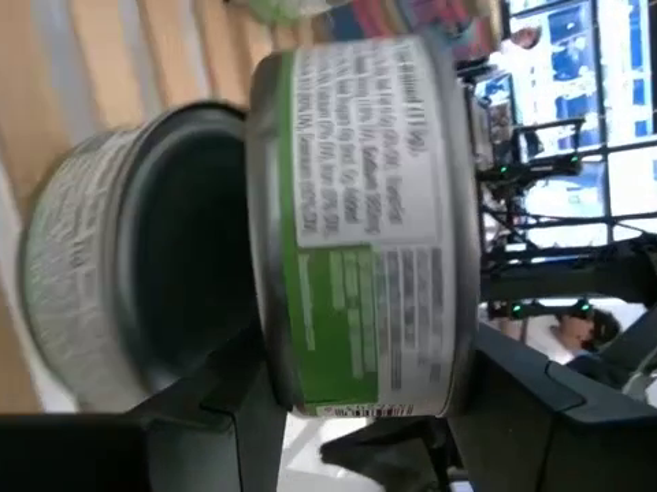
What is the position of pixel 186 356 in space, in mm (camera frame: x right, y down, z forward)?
(-30, 23, 92)

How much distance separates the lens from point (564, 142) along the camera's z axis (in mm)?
3406

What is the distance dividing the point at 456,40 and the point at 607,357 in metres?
0.334

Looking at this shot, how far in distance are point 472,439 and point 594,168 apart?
13.603 feet

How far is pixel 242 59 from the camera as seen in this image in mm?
192

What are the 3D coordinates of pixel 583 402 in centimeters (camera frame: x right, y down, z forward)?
(3.5, 2.1, 6.0)

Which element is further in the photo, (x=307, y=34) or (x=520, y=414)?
(x=307, y=34)

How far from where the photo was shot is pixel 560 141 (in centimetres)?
339.7

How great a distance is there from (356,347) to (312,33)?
22.6cm

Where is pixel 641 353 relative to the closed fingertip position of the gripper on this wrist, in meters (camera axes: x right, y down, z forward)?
(0.294, 0.084, 0.320)

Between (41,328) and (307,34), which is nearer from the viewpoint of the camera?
(41,328)

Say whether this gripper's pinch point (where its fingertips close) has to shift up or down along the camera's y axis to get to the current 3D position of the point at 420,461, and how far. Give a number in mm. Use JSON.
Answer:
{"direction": "down", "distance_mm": 144}

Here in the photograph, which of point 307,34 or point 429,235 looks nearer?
point 429,235

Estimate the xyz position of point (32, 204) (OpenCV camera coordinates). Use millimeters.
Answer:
(-72, -10, 105)

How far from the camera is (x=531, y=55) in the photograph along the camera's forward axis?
12.003 ft

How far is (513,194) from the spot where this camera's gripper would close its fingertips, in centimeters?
228.0

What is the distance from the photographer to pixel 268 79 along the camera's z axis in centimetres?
7.6

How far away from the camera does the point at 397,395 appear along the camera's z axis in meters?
0.077

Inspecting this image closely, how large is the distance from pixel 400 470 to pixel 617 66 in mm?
4179

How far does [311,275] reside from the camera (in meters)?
0.067

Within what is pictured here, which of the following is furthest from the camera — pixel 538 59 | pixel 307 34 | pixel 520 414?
pixel 538 59

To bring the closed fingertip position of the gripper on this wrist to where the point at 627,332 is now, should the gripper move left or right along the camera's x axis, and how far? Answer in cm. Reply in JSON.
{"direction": "right", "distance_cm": 30.0}

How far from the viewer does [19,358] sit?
9.8cm

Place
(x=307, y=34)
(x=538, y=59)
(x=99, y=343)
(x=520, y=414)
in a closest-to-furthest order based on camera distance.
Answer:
(x=520, y=414) → (x=99, y=343) → (x=307, y=34) → (x=538, y=59)

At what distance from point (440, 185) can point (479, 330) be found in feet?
0.115

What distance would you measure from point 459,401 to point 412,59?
62 millimetres

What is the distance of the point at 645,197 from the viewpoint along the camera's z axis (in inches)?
138.16
